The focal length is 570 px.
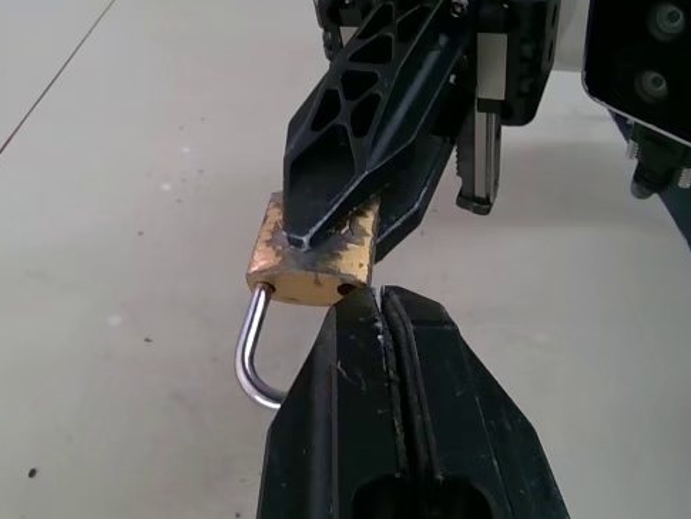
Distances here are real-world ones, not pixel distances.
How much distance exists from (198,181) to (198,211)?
0.081 feet

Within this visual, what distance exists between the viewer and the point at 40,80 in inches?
14.31

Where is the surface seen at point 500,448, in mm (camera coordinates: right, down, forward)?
(17, 21, 63)

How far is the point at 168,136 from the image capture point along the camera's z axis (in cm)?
33.0

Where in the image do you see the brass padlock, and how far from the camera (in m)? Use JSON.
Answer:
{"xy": [308, 273], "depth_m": 0.107}

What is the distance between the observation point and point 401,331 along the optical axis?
0.258 feet

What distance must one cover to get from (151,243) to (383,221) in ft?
0.580

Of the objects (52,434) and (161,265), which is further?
(161,265)

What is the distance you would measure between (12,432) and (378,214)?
0.166 metres

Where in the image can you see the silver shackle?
(250, 348)

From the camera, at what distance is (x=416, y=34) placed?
0.124m

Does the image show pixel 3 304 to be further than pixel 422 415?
Yes

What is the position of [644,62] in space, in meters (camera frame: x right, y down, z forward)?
(0.071, -0.047, 0.135)

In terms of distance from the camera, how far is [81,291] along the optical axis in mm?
244

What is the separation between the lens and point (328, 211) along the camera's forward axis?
4.24 inches

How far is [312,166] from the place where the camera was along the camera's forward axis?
0.115 metres

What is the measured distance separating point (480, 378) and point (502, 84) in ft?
0.317

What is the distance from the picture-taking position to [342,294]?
0.111 metres

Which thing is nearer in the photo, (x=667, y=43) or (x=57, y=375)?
(x=667, y=43)
